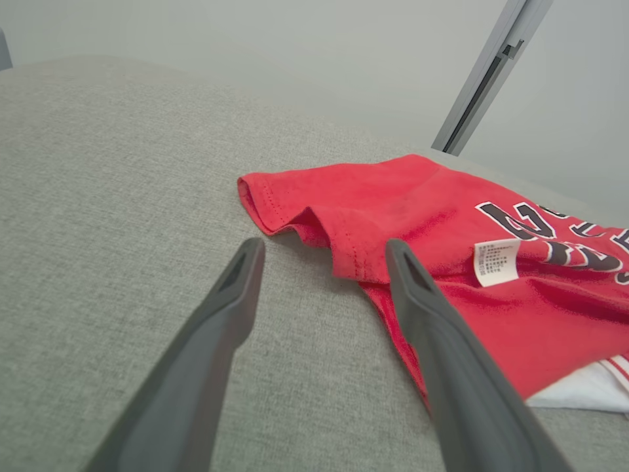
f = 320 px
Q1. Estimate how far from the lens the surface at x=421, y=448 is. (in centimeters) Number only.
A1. 13.5

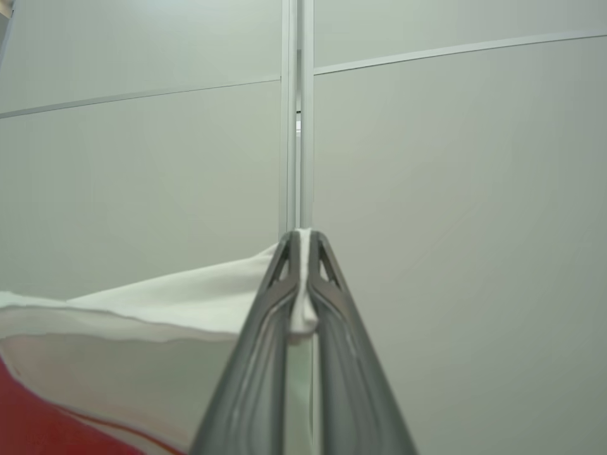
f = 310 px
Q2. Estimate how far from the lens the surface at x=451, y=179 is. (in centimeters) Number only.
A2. 64.1

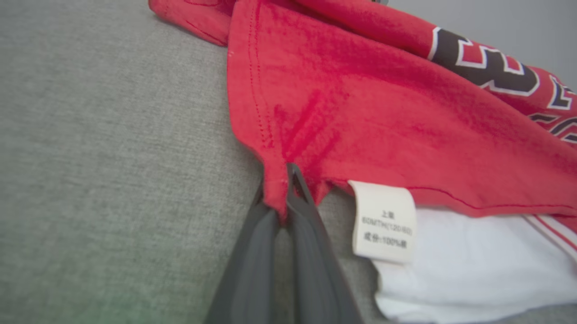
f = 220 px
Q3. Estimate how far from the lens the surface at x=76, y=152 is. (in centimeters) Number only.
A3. 8.4

